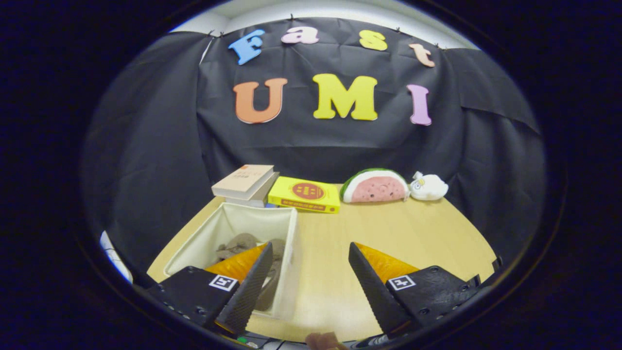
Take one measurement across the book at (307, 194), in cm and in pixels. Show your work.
Actual size ≈ 26.6 cm
Edges: (271, 189), (339, 199)
Size in the image = √((339 − 271)² + (199 − 189)²) = 69 px
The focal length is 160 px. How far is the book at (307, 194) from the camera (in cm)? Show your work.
Distance from the camera = focal length × actual size ÷ size in the image = 160 × 26.6 ÷ 69 = 61.7 cm
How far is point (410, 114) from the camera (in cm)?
73.9
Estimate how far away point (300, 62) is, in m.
0.680
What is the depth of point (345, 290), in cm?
25.5
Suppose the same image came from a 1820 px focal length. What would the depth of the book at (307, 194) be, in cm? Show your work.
Distance from the camera = focal length × actual size ÷ size in the image = 1820 × 26.6 ÷ 69 = 701.6 cm
